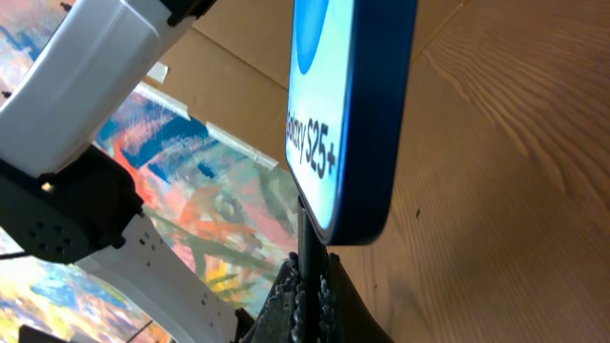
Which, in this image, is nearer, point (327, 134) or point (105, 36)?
point (327, 134)

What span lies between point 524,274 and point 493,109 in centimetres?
23.5

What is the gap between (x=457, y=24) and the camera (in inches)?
24.69

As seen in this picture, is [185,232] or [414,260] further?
[185,232]

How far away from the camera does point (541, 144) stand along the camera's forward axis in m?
0.33

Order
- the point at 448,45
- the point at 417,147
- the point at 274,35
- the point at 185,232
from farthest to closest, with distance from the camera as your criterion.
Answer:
the point at 185,232 > the point at 274,35 > the point at 448,45 > the point at 417,147

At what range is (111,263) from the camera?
0.962ft

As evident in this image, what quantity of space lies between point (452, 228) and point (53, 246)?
0.41m

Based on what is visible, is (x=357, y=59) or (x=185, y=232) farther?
(x=185, y=232)

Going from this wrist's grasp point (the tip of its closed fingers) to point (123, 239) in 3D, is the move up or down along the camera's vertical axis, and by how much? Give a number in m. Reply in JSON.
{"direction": "down", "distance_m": 0.034}

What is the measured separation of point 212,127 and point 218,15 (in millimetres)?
298

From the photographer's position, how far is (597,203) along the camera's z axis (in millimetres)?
257

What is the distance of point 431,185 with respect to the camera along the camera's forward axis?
448 millimetres

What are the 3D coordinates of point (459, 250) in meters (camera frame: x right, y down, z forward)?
(0.179, 0.091, 0.348)

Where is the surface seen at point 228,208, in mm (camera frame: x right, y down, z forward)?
(-257, 133, 1076)

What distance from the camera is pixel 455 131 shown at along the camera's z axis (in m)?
0.46

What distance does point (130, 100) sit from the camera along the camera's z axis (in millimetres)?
877

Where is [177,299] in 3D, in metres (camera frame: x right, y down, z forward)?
(-0.138, 0.144, 0.342)

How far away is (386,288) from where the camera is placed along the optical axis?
0.42 m

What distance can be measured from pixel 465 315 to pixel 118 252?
13.64 inches

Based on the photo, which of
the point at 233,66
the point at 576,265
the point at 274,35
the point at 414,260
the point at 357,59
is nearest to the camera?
the point at 357,59

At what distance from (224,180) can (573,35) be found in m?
0.89

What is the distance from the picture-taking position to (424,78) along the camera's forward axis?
2.058 feet

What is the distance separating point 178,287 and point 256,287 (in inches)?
40.72

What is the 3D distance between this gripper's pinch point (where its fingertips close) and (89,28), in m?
0.21

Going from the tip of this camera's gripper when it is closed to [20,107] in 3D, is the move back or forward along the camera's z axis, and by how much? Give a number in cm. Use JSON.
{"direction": "forward", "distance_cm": 12.5}

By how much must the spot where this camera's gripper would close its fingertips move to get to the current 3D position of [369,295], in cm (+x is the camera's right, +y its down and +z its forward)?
(9.6, 14.5, 34.6)
